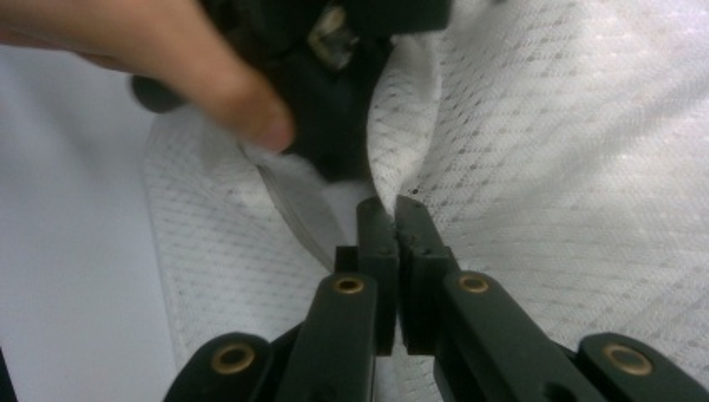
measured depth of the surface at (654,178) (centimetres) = 16.4
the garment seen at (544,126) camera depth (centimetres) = 16.2
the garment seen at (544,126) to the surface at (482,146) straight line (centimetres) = 3.0
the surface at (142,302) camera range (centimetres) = 17.5
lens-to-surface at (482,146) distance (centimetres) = 16.0
